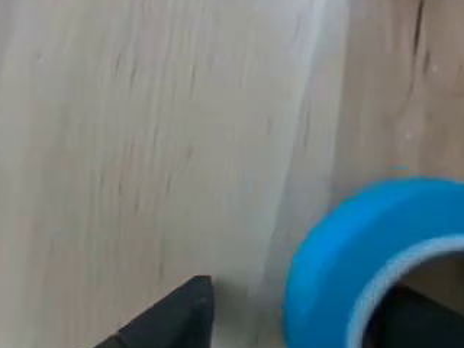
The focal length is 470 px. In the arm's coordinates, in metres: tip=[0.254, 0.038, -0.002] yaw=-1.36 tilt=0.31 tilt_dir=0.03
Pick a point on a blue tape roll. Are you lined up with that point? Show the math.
Blue tape roll: pixel (415, 213)
Going straight down, the gripper lands at: (293, 308)
Gap right in the image: about 0.016 m
Gap up in the image: about 0.022 m
Image right, in the arm's axes = (cos(yaw), sin(yaw)) = (cos(-1.36), sin(-1.36)) = (0.209, -0.978)
Image up, in the arm's axes = (-sin(yaw), cos(yaw)) = (0.978, 0.209)
Move = gap right * image right + gap up * image up = 0.016 * (0.209, -0.978) + 0.022 * (0.978, 0.209) = (0.025, -0.011) m
Target = tip + move = (0.254, 0.038) + (0.025, -0.011) = (0.279, 0.027) m
Distance to move = sqrt(0.025^2 + (-0.011)^2) = 0.027 m
Lined up (within 0.02 m)? 0.027 >= 0.02, so no
